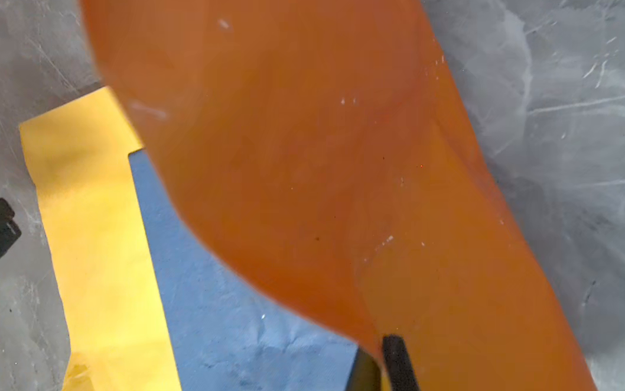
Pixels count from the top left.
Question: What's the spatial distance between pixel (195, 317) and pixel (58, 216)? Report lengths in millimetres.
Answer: 249

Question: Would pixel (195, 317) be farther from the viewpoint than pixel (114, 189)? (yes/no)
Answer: no

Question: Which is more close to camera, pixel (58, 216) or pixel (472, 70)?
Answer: pixel (472, 70)

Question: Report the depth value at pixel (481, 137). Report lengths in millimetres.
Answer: 209

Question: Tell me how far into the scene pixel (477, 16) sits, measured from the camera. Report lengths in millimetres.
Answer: 200

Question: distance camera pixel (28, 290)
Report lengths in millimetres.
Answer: 454

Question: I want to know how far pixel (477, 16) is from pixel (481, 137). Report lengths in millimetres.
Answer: 64

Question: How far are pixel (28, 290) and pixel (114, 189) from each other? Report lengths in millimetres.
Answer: 162

